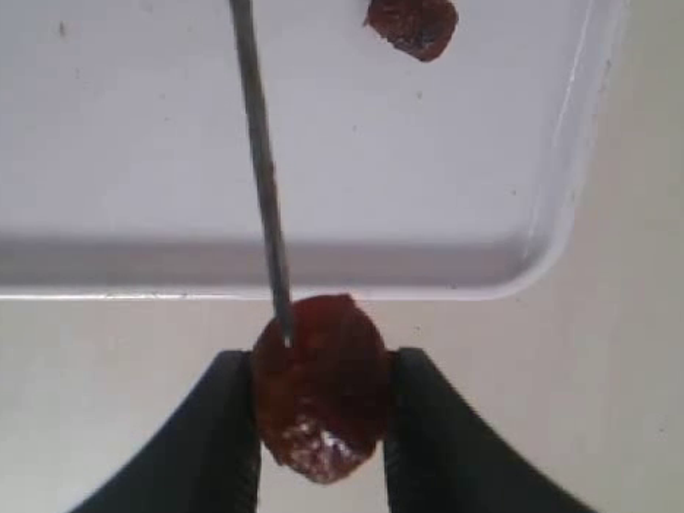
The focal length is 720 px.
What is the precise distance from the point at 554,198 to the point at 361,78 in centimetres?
9.2

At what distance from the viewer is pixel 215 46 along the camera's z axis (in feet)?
0.750

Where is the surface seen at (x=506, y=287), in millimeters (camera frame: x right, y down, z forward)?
(65, 12, 289)

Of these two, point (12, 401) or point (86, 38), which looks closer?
point (86, 38)

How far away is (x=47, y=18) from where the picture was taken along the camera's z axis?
0.214m

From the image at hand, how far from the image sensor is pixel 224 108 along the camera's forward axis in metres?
0.239

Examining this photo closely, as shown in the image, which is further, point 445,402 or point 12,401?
point 12,401

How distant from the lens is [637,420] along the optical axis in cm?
35.5

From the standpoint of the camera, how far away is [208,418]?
0.306 feet

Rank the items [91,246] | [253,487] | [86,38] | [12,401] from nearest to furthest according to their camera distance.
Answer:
[253,487], [86,38], [91,246], [12,401]

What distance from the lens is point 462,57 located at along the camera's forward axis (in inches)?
9.83

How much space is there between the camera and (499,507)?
0.075 m

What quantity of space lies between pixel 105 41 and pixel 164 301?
3.83 inches

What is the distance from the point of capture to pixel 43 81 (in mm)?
222

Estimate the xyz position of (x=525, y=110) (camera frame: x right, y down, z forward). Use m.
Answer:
(0.067, -0.054, 0.265)

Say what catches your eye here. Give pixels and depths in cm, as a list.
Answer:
- skewer (255, 116): 23.9 cm
- tray (27, 143): 23.0 cm

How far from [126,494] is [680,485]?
0.374m

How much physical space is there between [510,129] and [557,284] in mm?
75
